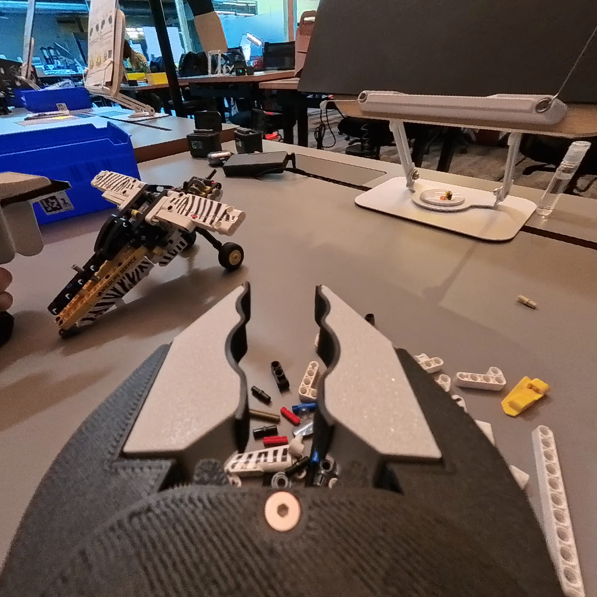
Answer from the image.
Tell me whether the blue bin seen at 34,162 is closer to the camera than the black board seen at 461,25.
No.
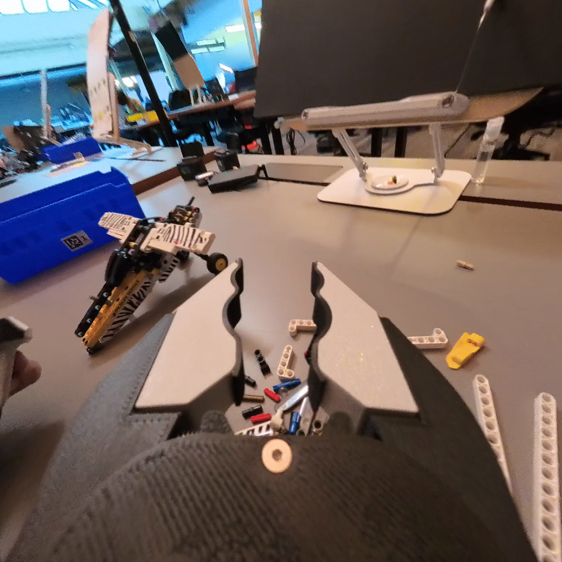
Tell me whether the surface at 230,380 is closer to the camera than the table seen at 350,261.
Yes.
